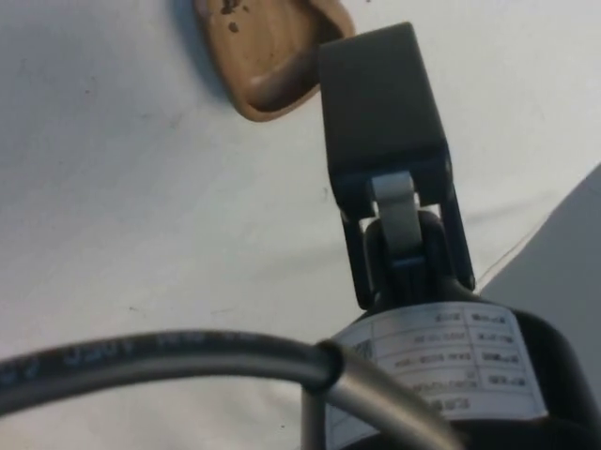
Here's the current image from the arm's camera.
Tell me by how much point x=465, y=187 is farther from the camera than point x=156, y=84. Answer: About 173 mm
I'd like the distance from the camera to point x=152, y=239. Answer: About 370 mm
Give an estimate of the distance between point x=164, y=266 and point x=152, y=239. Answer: About 28 mm
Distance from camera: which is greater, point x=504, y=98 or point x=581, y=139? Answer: Point x=581, y=139
